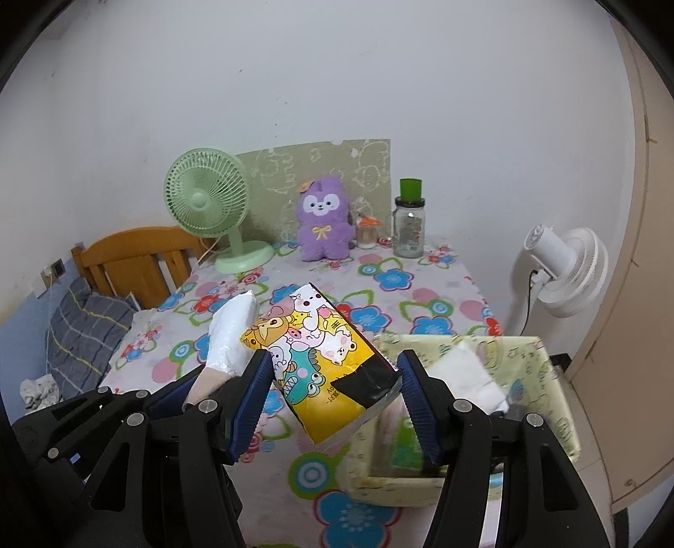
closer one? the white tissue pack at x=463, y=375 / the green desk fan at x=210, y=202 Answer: white tissue pack
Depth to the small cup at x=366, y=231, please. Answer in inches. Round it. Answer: 25
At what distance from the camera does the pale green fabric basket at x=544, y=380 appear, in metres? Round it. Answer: 0.18
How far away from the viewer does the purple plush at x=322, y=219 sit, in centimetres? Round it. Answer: 60
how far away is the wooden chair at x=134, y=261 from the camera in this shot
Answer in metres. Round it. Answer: 0.81
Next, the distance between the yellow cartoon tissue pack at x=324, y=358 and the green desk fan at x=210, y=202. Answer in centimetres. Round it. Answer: 50
